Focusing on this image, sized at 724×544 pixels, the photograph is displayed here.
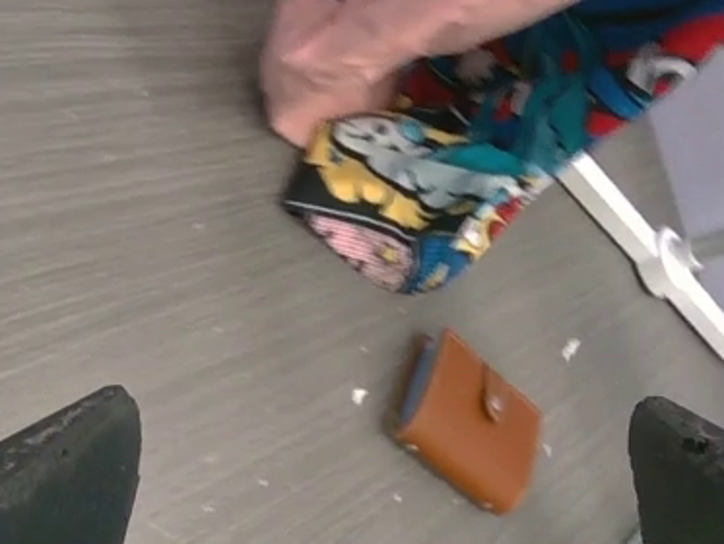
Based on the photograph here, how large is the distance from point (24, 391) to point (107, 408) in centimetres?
23.5

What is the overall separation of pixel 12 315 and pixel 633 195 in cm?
60.1

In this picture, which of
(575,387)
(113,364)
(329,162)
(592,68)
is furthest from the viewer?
(575,387)

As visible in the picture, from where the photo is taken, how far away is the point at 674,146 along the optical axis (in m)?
0.87

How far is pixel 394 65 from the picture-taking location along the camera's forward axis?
0.41m

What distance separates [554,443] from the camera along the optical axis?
1.958 ft

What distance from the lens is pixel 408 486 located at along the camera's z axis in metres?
0.48

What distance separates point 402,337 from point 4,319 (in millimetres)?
238

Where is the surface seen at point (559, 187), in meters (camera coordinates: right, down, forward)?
(0.163, -0.069, 0.686)

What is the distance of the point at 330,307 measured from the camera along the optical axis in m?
0.47

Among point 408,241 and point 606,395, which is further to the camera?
point 606,395

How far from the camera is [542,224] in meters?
0.65

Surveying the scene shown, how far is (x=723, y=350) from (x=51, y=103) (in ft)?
2.24

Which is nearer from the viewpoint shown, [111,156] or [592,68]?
[111,156]

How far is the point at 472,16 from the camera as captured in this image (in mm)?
377

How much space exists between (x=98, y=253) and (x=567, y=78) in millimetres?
251

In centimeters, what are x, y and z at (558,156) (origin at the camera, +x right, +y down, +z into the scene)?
(10.8, -6.3, 45.8)

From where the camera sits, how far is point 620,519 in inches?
25.03

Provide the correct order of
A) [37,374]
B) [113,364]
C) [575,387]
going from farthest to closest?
1. [575,387]
2. [113,364]
3. [37,374]

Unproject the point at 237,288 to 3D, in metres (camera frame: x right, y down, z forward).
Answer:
(-0.063, 0.009, 0.430)

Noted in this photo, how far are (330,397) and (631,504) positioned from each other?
0.32 meters

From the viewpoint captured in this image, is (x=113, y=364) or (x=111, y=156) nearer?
(x=113, y=364)

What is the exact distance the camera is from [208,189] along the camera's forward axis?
432 mm
